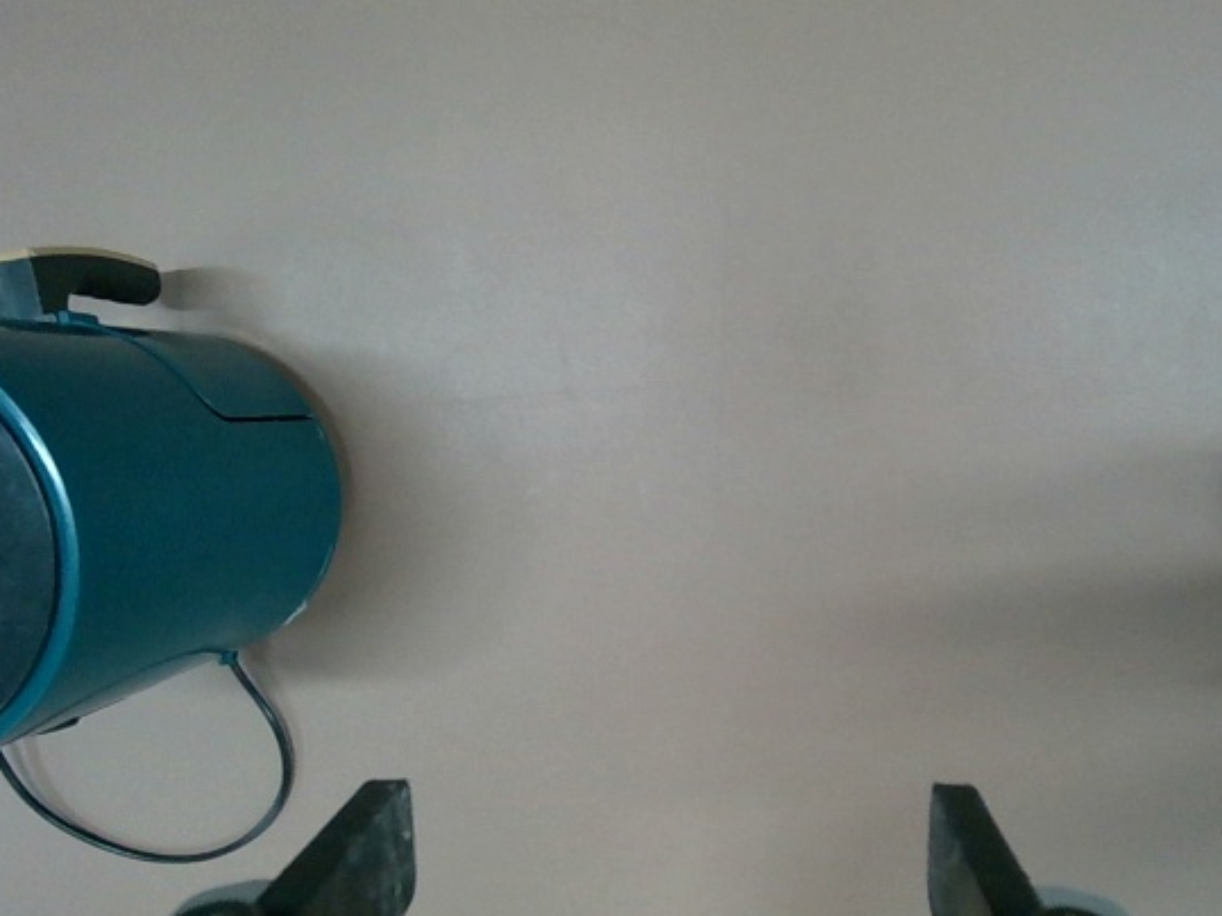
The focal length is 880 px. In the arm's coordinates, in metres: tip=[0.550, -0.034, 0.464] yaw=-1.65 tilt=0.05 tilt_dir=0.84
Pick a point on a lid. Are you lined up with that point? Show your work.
Lid: pixel (26, 556)
Spot straight below the gripper: (738, 557)
Error right in the picture ≈ -0.306 m
Error up in the picture ≈ 0.034 m
Picture right, in the arm's axes = (cos(yaw), sin(yaw)) = (cos(-1.65), sin(-1.65)) = (-0.079, -0.997)
Picture up, in the arm's axes = (-sin(yaw), cos(yaw)) = (0.997, -0.079)
Move = error right · picture right + error up · picture up = -0.306 · (-0.079, -0.997) + 0.034 · (0.997, -0.079) = (0.058, 0.302) m
New position = tip + move = (0.550, -0.034) + (0.058, 0.302) = (0.608, 0.268) m
Length of the move = √(0.058² + 0.302²) = 0.308 m
Lined up (within 0.02 m)? 0.308 ≥ 0.02, so no
